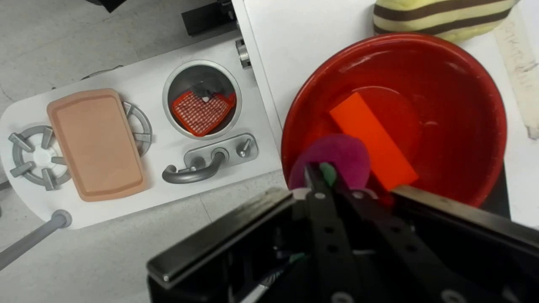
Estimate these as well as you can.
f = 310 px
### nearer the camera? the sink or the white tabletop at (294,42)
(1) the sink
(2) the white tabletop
2

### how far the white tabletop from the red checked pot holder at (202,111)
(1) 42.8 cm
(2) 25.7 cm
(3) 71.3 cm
1

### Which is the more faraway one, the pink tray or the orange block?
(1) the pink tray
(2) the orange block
1

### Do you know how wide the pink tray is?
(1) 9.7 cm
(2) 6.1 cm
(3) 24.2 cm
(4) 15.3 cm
4

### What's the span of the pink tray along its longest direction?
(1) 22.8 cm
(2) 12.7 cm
1

